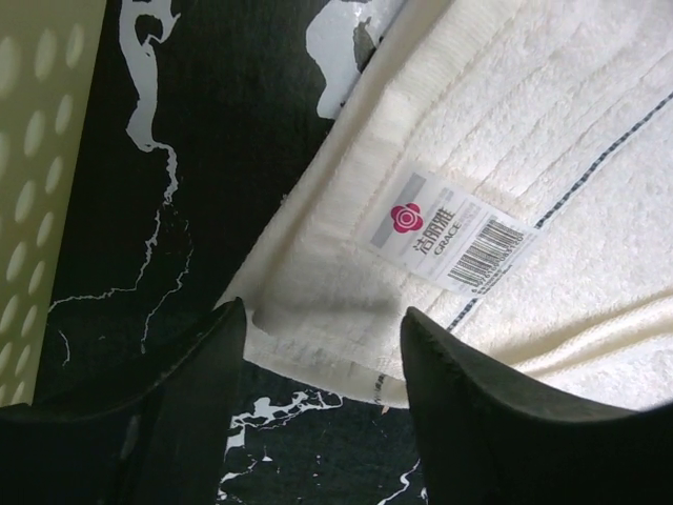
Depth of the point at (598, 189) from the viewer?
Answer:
14.5 cm.
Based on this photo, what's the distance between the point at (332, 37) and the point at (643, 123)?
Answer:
9.5 cm.
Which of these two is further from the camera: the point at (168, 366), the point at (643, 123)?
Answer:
The point at (643, 123).
